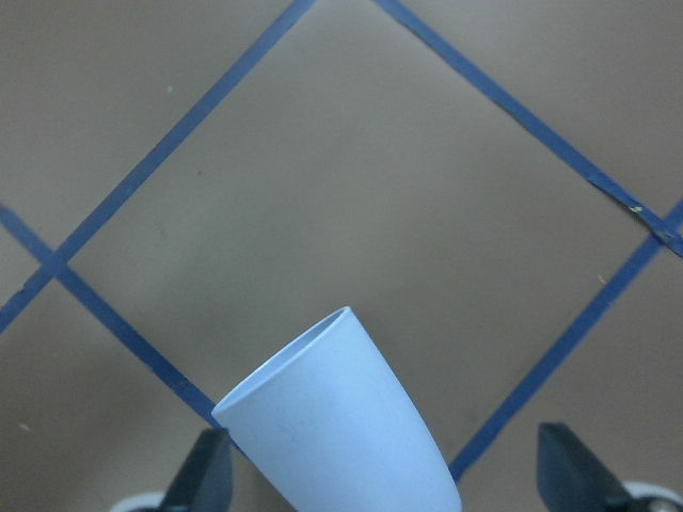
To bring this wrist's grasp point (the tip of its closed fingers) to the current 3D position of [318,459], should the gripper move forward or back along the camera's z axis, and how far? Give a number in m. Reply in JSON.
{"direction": "forward", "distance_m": 0.039}

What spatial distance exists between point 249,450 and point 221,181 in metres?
0.15

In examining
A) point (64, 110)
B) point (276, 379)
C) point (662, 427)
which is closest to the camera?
point (276, 379)

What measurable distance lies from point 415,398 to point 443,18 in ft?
0.71

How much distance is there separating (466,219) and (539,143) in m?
0.06

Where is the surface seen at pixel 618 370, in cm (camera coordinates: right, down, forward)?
(14.8, 6.5, 27.0)

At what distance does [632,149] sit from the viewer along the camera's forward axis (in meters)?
0.28

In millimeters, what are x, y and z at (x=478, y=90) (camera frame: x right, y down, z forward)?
(75, -93, 282)

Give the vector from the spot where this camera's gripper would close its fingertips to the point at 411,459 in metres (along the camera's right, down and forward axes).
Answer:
(0.017, 0.030, 0.055)

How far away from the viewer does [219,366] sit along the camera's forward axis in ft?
0.90

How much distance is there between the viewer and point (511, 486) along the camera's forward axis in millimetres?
265

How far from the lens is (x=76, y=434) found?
271 mm

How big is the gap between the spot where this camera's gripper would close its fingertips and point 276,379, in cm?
5.3

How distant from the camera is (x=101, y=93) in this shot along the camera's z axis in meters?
0.29

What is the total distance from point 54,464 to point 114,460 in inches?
1.33

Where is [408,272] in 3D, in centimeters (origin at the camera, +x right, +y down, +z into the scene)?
(3.4, 1.1, 27.6)

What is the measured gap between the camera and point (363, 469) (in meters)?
0.20

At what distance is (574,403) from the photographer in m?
0.27

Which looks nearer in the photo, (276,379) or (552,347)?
(276,379)

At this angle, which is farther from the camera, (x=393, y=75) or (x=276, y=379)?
(x=393, y=75)

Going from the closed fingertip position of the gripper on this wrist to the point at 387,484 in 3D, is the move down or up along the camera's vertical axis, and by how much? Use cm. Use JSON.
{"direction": "down", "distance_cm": 3.6}

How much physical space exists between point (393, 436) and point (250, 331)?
103 millimetres

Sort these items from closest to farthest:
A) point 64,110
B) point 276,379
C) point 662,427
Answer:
point 276,379 < point 662,427 < point 64,110

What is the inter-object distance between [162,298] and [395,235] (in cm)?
13.5

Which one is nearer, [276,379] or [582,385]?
[276,379]

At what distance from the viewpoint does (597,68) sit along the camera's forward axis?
0.28 metres

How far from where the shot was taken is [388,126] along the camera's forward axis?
0.28m
